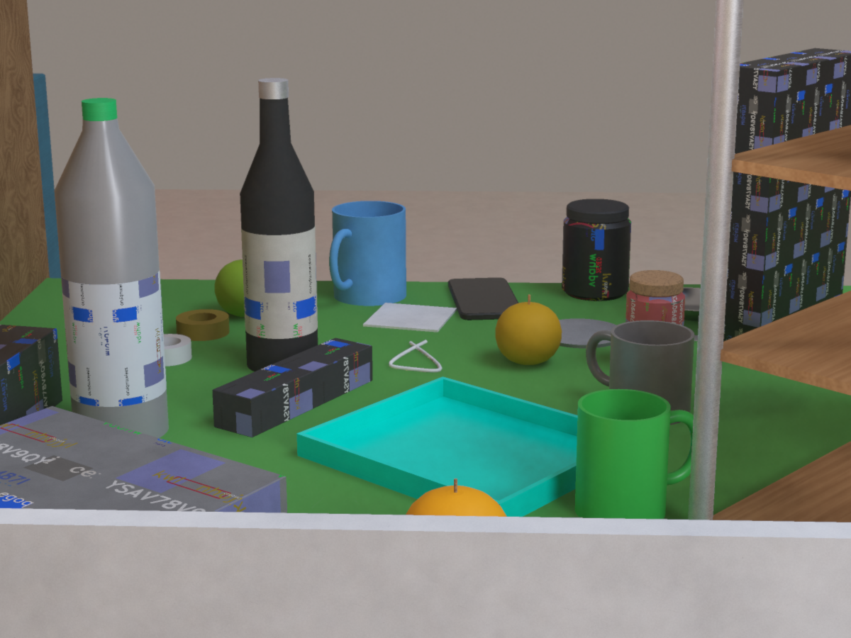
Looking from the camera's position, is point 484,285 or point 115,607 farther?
point 484,285

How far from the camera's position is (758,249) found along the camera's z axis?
157.6cm

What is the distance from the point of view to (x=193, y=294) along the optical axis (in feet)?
6.000

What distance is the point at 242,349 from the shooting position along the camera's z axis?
63.98 inches

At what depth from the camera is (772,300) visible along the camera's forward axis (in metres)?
1.608

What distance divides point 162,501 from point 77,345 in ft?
0.938

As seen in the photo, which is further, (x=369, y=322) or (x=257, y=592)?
(x=369, y=322)

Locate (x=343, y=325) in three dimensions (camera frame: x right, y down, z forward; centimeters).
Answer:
(-9.4, 0.8, 170.5)

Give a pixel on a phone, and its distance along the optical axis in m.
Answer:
[481, 297], 1.784 m

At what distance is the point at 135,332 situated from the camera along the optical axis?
133.0 cm

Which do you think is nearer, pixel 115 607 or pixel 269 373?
pixel 115 607

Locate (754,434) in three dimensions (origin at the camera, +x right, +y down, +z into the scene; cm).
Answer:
(30.6, 10.8, 138.0)

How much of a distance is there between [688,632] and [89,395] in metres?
0.705

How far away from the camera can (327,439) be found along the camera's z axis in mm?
1354

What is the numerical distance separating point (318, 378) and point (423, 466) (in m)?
0.189

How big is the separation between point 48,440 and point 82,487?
0.107 m

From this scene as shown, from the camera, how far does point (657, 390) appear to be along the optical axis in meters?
1.391

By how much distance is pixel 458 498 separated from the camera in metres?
1.064
